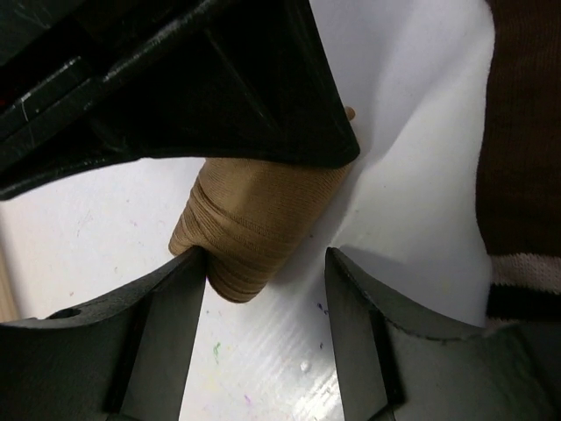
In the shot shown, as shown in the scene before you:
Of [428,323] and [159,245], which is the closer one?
[428,323]

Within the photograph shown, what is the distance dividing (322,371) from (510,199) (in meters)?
0.101

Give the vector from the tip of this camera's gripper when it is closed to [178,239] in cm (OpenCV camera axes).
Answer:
(-3.9, -0.6, 0.2)

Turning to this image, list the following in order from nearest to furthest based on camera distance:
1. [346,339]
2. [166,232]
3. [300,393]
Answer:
[346,339] → [300,393] → [166,232]

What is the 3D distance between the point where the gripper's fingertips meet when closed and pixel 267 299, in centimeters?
3.3

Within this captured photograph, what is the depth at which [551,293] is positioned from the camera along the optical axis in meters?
0.102

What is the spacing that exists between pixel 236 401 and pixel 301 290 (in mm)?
68

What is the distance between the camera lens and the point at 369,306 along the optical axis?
0.083 m

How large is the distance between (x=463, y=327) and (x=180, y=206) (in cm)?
18.0

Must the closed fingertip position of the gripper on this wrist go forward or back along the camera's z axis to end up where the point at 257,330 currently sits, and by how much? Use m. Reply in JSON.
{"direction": "forward", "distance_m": 0.022}

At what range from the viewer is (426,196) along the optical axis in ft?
0.443

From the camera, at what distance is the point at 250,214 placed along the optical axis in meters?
0.134

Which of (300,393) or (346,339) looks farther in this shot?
(300,393)

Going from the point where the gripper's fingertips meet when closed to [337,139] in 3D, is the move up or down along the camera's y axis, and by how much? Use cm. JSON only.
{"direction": "up", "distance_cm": 4.4}

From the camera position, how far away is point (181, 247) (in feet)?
0.493

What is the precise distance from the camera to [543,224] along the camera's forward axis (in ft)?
0.339

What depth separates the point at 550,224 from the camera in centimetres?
10.2

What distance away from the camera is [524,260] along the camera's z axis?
0.107 m

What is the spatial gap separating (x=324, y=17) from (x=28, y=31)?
0.143m

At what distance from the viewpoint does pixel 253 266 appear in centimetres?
14.0

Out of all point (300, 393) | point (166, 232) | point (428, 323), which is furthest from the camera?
point (166, 232)

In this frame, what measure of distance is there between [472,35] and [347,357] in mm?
129

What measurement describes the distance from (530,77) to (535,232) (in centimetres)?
5.2

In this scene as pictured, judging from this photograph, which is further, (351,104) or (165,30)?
(351,104)

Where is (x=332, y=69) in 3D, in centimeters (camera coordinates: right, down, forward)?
(2.6, -7.0, 16.7)

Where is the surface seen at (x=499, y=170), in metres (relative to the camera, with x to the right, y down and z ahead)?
(0.074, -0.014, 0.114)

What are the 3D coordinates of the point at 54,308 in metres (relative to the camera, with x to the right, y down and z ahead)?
(-0.192, 0.082, 0.290)
